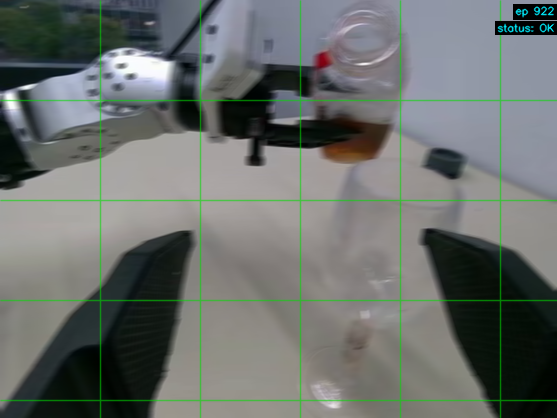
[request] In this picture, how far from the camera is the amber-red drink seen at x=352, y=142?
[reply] approx. 284 mm
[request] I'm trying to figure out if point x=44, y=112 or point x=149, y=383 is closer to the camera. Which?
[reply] point x=149, y=383
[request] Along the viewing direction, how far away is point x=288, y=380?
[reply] approx. 270 mm
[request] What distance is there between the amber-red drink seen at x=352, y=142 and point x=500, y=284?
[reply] approx. 226 mm
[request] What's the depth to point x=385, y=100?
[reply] approx. 251 mm
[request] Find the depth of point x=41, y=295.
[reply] approx. 322 mm
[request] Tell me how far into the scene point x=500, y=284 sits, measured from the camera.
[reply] approx. 70 mm
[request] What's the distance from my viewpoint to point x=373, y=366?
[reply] approx. 285 mm
